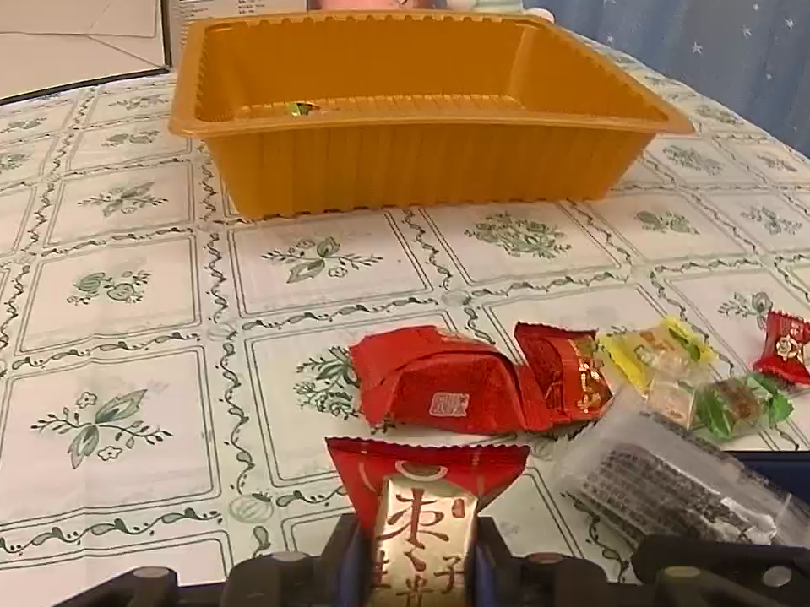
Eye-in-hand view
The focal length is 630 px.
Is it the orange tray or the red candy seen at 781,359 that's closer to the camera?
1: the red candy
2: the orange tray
1
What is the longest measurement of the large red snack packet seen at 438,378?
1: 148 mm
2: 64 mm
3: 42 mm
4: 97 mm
2
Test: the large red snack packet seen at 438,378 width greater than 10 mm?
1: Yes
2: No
1
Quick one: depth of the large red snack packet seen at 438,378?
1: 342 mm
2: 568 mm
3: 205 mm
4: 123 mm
3
